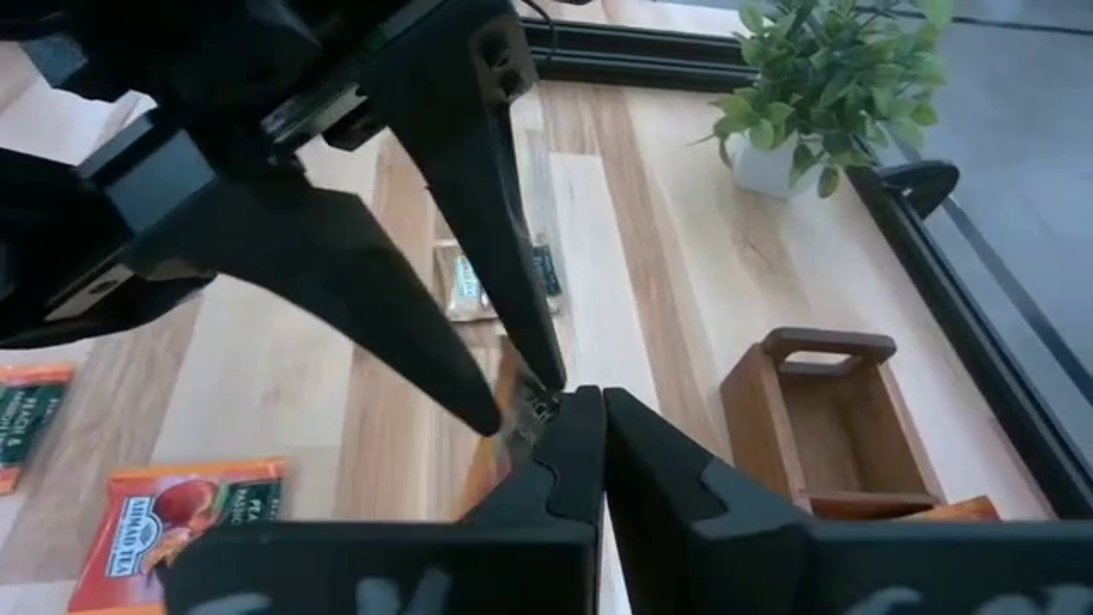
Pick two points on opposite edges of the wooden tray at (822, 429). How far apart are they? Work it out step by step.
Physical size ~ 9.0 cm
Edges: (734, 449), (904, 406)
Apparent size = sqrt((904 - 734)**2 + (449 - 406)**2) = 175 px
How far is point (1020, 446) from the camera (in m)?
0.342
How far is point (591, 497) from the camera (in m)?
0.065
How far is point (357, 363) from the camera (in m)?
0.311
